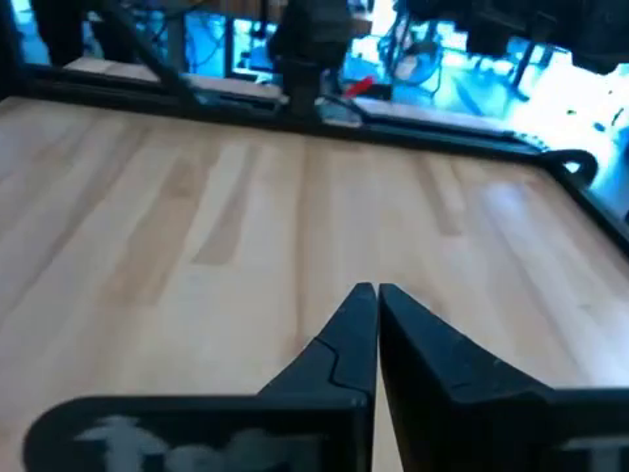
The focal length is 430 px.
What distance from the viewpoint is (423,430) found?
0.070 m

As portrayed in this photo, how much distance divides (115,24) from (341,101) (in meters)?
0.285

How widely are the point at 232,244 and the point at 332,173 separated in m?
0.175

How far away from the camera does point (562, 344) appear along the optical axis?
0.323m

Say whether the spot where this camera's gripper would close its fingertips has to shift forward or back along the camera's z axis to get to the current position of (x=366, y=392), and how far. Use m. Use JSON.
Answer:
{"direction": "back", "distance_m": 0.051}

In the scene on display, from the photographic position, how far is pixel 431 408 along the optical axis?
0.065 m

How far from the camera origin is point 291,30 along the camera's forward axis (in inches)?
19.90

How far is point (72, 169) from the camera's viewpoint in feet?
1.426

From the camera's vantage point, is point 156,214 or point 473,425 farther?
point 156,214

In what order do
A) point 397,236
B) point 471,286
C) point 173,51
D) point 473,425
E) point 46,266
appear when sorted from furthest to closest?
point 173,51
point 397,236
point 471,286
point 46,266
point 473,425

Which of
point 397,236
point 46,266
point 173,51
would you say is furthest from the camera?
point 173,51

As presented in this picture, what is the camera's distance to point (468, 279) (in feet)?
1.223

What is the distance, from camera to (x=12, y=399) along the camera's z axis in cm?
24.3

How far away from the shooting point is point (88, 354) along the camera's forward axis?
270mm

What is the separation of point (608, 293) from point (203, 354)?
36.3 cm

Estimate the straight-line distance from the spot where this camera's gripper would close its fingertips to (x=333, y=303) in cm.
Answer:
22.5

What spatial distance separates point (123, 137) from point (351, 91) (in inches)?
11.92

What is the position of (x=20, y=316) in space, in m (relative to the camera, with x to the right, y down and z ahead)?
(-0.189, 0.052, 0.287)

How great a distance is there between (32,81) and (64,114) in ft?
0.223

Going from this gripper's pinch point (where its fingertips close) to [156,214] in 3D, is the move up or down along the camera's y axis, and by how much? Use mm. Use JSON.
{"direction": "up", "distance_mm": 37}

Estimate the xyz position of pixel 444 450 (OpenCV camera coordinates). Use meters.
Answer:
(0.019, 0.031, 0.061)

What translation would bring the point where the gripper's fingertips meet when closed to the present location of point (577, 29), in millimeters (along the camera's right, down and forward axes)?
(116, -123, 98)

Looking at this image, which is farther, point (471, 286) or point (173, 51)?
point (173, 51)

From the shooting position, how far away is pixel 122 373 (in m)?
0.263

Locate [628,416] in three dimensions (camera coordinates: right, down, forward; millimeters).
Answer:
(26, 15, 33)

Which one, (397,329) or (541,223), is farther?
(541,223)

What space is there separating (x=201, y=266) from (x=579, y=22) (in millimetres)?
296
